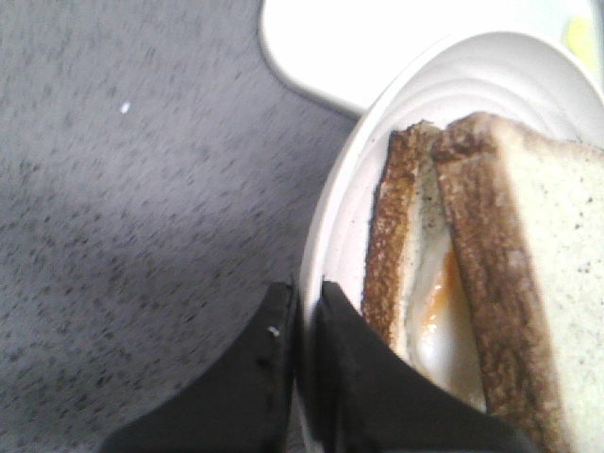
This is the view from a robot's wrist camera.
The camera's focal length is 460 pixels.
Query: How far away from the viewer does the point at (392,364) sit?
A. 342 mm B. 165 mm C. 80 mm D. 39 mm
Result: C
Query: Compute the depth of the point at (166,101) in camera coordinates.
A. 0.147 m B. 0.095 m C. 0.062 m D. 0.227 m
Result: D
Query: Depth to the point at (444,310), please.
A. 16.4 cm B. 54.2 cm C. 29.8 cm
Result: A
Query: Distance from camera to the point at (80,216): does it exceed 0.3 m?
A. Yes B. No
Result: B
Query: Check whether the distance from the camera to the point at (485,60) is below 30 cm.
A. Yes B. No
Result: A
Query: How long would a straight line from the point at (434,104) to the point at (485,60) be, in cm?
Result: 2.4 cm.
